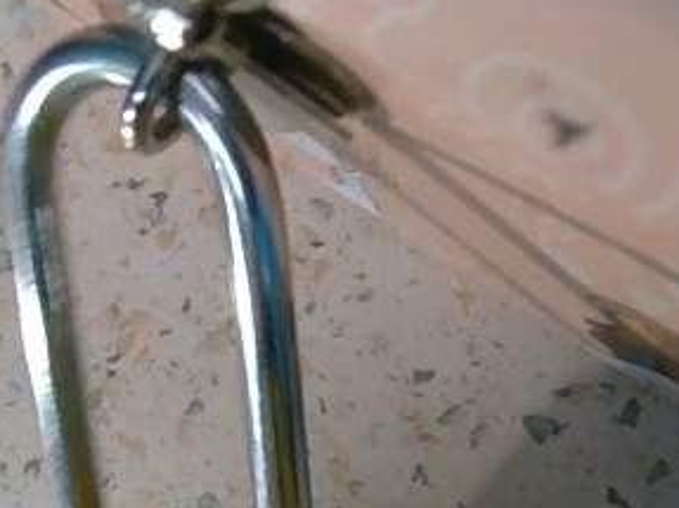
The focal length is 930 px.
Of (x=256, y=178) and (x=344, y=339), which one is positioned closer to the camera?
(x=256, y=178)

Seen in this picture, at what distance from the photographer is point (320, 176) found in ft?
0.361

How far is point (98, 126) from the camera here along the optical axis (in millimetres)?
121

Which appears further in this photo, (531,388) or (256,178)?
(531,388)

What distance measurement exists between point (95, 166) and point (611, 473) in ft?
0.243

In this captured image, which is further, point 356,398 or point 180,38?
point 356,398

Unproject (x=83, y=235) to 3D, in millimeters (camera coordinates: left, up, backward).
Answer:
(33, 2, -119)

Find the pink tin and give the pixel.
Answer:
(675, 157)

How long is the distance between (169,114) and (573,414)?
6.4 centimetres

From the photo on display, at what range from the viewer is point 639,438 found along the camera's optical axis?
105 millimetres

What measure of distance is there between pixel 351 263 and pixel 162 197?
26 mm

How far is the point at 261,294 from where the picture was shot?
0.064m

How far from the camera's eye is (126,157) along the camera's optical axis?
0.394 ft

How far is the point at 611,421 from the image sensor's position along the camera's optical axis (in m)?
0.106

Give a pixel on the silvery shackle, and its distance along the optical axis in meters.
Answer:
[273, 346], 0.065 meters

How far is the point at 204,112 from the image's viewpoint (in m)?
0.062

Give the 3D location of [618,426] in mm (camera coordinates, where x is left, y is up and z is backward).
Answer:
(-32, -20, -106)

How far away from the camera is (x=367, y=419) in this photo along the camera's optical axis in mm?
110

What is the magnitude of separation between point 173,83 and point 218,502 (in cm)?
6.3
